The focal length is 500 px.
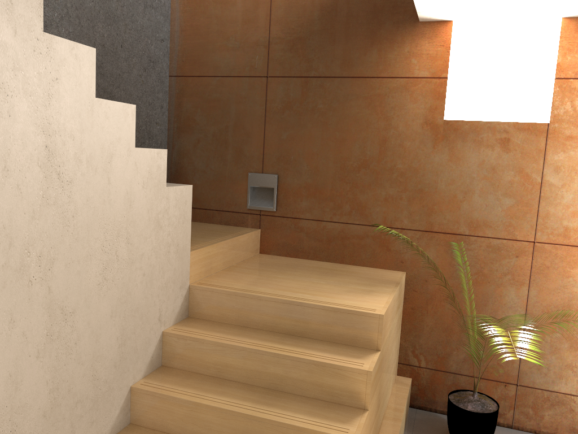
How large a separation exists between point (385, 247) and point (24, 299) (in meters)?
2.27

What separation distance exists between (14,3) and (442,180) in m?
2.50

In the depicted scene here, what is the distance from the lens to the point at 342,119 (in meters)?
3.36

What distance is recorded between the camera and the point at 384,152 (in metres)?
3.29

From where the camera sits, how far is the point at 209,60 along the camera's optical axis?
3631mm

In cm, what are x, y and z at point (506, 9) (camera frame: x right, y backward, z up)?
(122, -281, 116)

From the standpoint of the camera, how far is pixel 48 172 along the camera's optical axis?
5.62 feet

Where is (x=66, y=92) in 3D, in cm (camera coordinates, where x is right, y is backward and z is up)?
(-78, -176, 44)

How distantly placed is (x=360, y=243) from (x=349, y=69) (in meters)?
1.16

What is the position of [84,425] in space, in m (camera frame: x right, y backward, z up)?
(-0.82, -2.01, -0.84)

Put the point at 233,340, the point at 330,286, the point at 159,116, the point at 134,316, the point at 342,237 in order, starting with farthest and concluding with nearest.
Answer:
the point at 159,116 > the point at 342,237 > the point at 330,286 > the point at 233,340 > the point at 134,316

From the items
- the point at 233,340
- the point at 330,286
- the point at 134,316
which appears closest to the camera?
the point at 134,316

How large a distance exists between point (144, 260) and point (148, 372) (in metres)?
0.56

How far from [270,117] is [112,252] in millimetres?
1783

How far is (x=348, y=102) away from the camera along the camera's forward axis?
131 inches

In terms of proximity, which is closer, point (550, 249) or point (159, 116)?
point (550, 249)

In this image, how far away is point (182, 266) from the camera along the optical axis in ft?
8.60

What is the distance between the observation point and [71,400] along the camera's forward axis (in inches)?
75.9

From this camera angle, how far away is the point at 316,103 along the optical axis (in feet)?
11.2

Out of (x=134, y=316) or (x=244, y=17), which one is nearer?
(x=134, y=316)

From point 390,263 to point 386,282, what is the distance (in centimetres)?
37

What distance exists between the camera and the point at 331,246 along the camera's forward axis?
11.4ft
